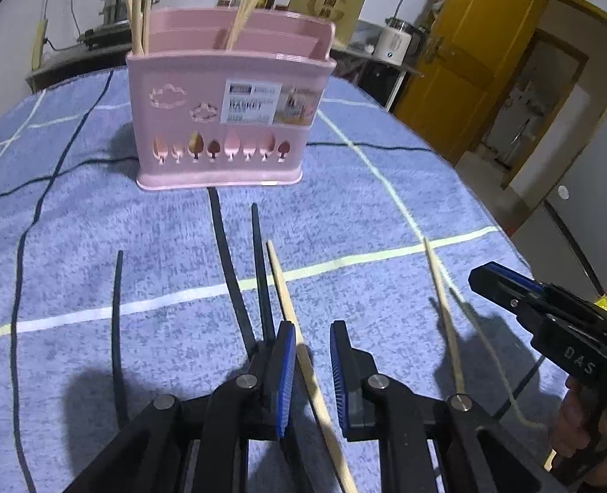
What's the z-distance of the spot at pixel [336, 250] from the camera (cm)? 19.4 cm
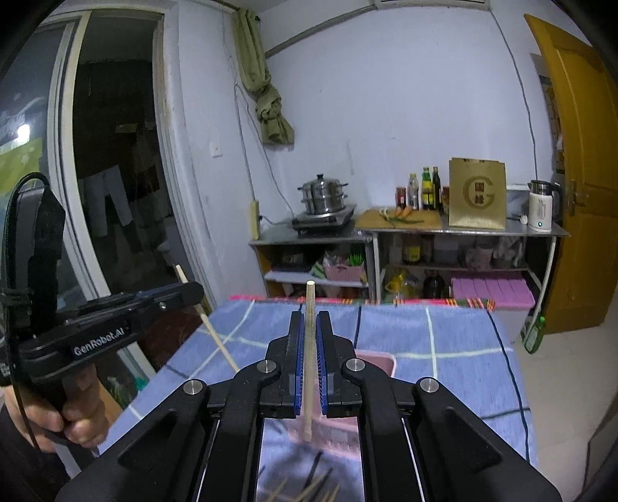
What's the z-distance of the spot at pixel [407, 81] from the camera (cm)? 106.5 cm
